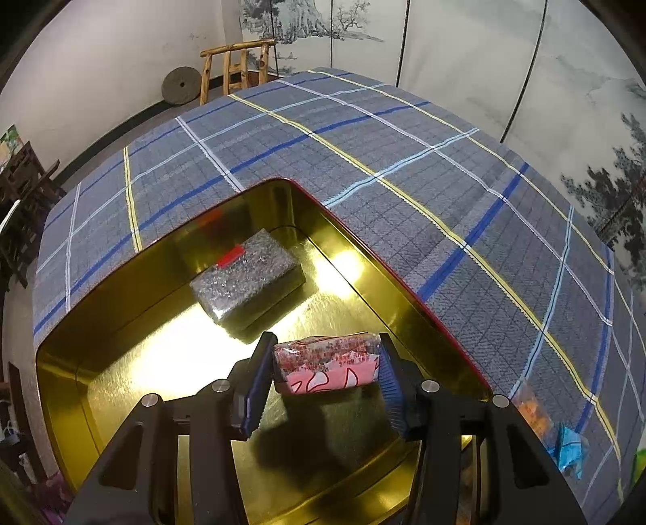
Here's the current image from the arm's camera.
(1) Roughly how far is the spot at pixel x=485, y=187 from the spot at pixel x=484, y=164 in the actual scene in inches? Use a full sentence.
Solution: The direct distance between the spot at pixel x=485, y=187 and the spot at pixel x=484, y=164 works out to 2.2in.
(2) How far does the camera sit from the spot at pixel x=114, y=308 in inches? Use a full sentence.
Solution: Relative to the camera, the spot at pixel x=114, y=308 sits at a depth of 4.7in.
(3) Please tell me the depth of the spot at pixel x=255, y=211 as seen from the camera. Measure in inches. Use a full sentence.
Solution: The distance between the lens and the spot at pixel x=255, y=211 is 5.9in.
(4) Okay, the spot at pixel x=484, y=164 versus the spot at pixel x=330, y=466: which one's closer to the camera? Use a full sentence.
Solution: Out of the spot at pixel x=484, y=164 and the spot at pixel x=330, y=466, closest to the camera is the spot at pixel x=330, y=466.
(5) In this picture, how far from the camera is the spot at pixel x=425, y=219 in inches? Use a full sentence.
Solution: The camera is separated from the spot at pixel x=425, y=219 by 7.7in.
